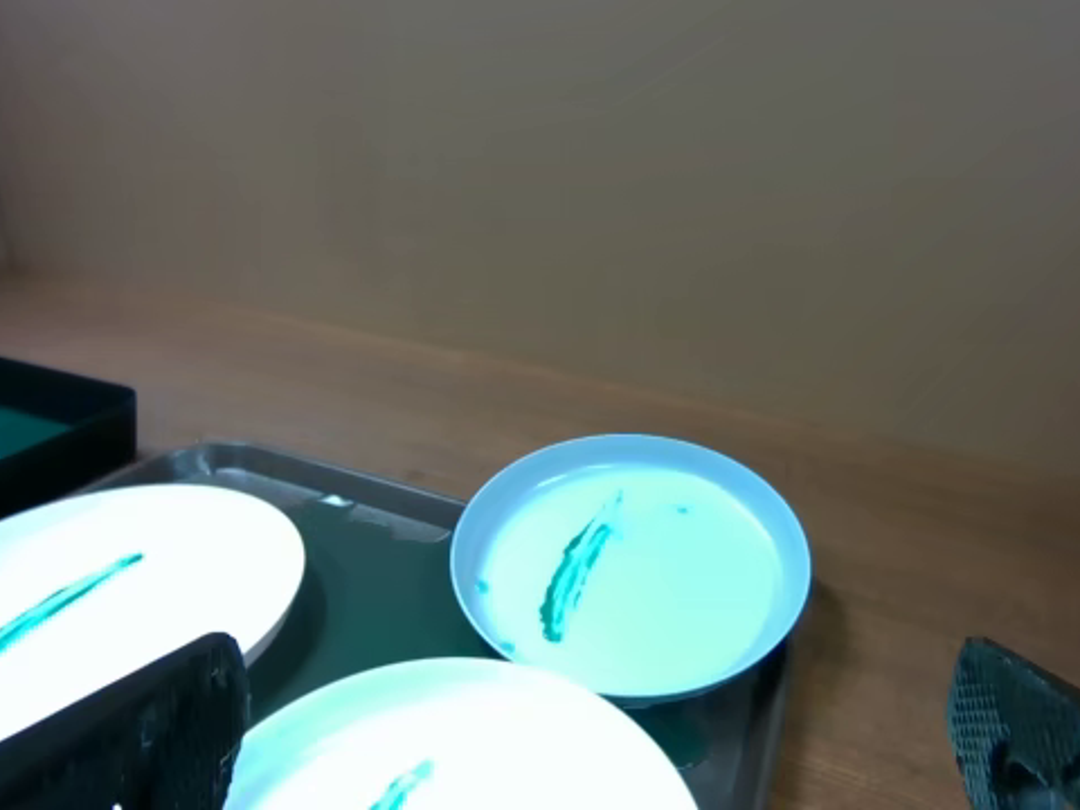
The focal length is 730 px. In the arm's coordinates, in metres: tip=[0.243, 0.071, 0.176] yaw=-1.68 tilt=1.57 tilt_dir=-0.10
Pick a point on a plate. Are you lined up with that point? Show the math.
Plate: pixel (118, 572)
Going straight down, the gripper lands: below the image
Offset right in the image ≈ -0.241 m
Offset up in the image ≈ 0.232 m
Image right, in the arm's axes = (cos(yaw), sin(yaw)) = (cos(-1.68), sin(-1.68)) = (-0.109, -0.994)
Image up, in the arm's axes = (-sin(yaw), cos(yaw)) = (0.994, -0.109)
Move = offset right · image right + offset up · image up = -0.241 · (-0.109, -0.994) + 0.232 · (0.994, -0.109) = (0.257, 0.214) m
Target = tip + move = (0.243, 0.071) + (0.257, 0.214) = (0.500, 0.285) m
Length of the move = √(0.257² + 0.214²) = 0.334 m
Lined up (within 0.02 m)? 0.334 ≥ 0.02, so no
